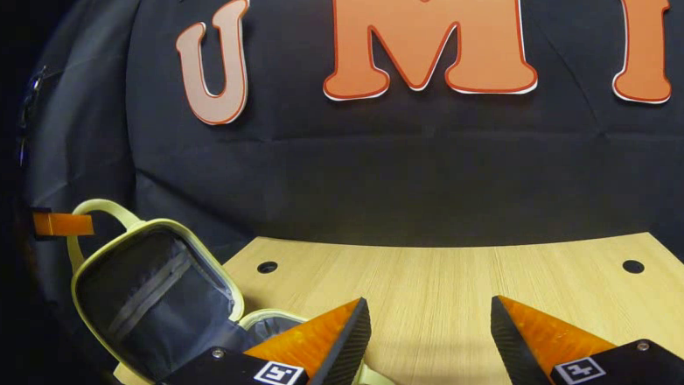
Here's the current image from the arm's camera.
how much farther the point at x=332, y=133 is than the point at x=530, y=23: 8.2 inches
depth reading for the point at x=338, y=219: 24.2 inches
spatial distance the point at x=530, y=23 to the point at x=338, y=219: 21.6 inches
dist the point at x=499, y=225 to the point at x=474, y=84: 12.5 inches
the point at x=529, y=303 distance from lens: 14.6 inches
3D distance between the point at x=529, y=303 and the point at x=332, y=133: 18.8 inches
the point at x=388, y=3 distance to camera: 14.0 inches
